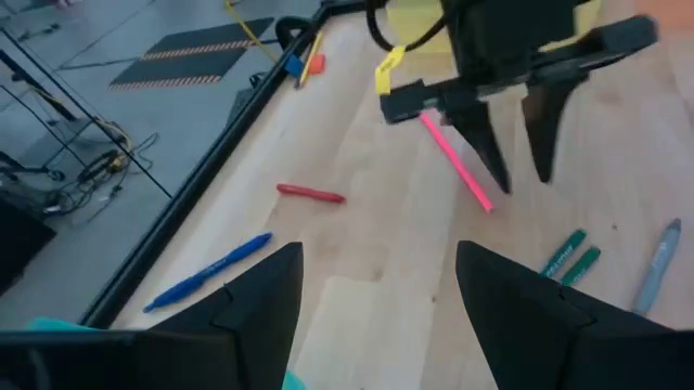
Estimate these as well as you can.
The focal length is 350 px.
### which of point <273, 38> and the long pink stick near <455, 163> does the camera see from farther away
point <273, 38>

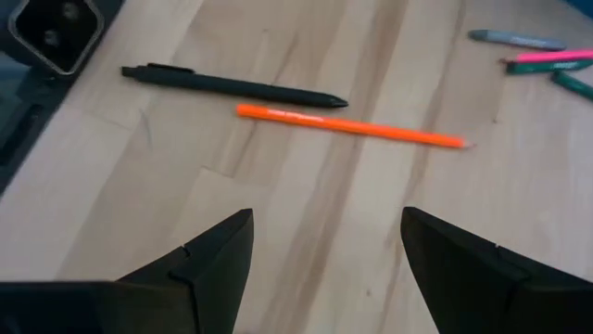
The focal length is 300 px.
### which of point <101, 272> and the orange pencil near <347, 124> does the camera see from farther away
orange pencil near <347, 124>

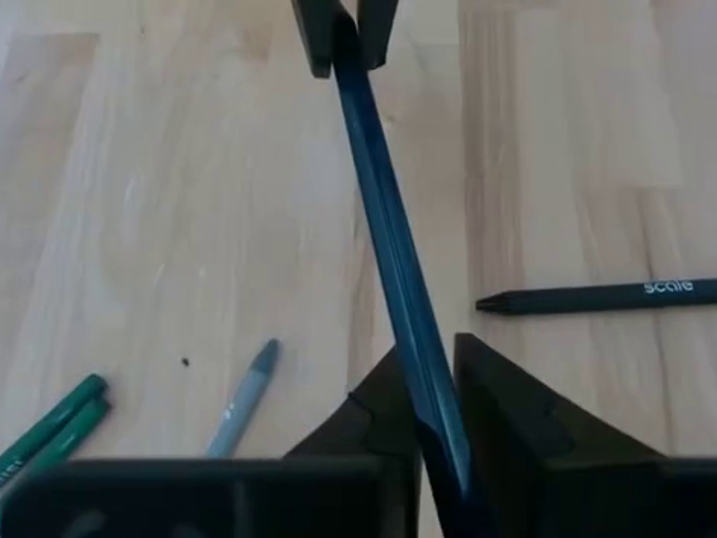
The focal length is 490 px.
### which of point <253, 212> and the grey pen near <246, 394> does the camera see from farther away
point <253, 212>

